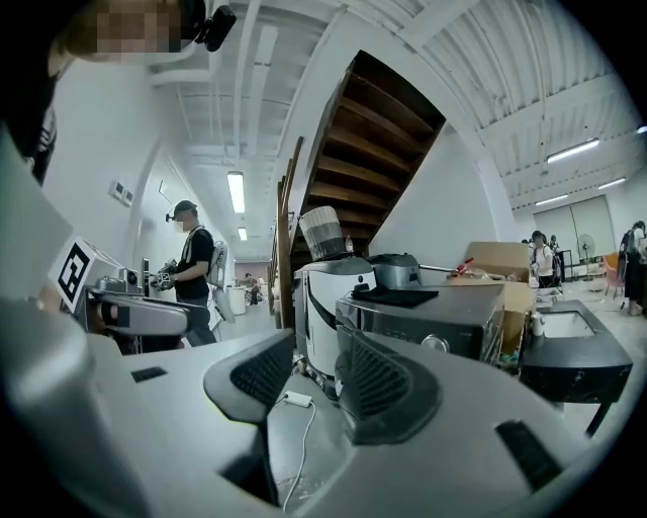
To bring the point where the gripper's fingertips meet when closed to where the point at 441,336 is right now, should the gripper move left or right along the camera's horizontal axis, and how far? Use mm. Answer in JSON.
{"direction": "right", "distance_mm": 268}

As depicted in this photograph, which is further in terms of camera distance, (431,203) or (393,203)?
(393,203)

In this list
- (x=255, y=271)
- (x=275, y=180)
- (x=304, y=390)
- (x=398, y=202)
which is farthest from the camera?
(x=255, y=271)

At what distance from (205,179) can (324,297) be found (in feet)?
8.302

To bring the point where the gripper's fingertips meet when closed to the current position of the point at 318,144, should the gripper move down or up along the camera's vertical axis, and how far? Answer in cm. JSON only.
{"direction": "up", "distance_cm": 101.1}

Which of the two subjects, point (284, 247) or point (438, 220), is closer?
point (438, 220)

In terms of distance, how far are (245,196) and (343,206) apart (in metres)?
2.026

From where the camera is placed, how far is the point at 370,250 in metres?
2.365

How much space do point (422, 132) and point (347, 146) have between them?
96.1 centimetres

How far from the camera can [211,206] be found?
8.551 ft

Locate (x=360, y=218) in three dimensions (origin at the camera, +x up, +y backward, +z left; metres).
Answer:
(0.525, -1.980, -0.489)

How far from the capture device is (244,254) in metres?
4.422

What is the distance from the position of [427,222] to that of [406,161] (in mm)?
790

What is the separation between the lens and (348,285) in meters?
1.030

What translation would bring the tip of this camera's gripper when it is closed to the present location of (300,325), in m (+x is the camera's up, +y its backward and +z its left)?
(-0.548, -1.165, 0.197)

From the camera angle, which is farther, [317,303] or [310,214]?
[310,214]

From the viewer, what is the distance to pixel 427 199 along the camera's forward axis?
5.022ft

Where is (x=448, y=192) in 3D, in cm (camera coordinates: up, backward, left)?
(70.2, -131.6, -135.5)

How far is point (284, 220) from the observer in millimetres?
2036

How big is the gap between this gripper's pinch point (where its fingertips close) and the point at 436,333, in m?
0.337

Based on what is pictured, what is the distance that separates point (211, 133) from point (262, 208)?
2.210 meters

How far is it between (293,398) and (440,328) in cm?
127.1

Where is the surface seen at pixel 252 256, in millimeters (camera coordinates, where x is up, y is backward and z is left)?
(21, -4531, 2251)

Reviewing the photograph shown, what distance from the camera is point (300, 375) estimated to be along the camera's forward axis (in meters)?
1.254

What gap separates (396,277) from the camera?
140.9 cm

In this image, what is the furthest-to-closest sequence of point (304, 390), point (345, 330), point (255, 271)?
point (255, 271) → point (304, 390) → point (345, 330)

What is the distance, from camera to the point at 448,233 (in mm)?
1373
